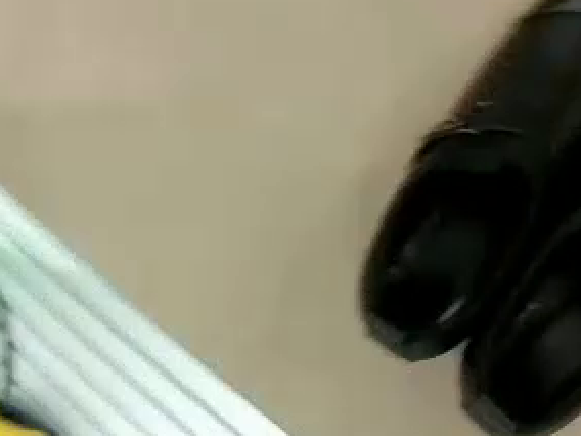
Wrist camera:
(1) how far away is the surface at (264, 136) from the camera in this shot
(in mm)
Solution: 490 millimeters
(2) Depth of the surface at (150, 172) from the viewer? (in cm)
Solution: 52.0 centimeters
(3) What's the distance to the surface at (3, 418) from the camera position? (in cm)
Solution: 67.2 centimeters
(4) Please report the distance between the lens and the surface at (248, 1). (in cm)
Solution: 50.3 centimeters
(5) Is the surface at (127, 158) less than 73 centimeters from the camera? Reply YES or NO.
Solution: YES
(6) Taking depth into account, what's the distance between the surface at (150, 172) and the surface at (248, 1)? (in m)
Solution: 0.140 meters
